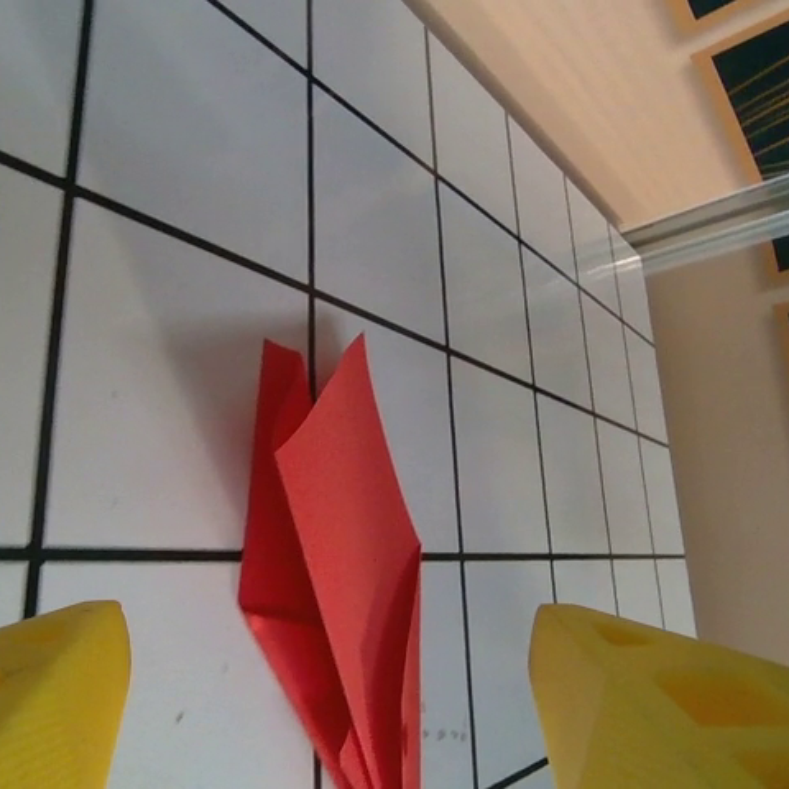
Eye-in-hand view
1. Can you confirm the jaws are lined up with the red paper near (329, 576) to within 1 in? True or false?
false
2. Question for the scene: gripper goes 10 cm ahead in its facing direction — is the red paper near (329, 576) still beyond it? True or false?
false
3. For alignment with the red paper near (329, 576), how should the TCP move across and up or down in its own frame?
0.1 in to the right and 2.5 in down
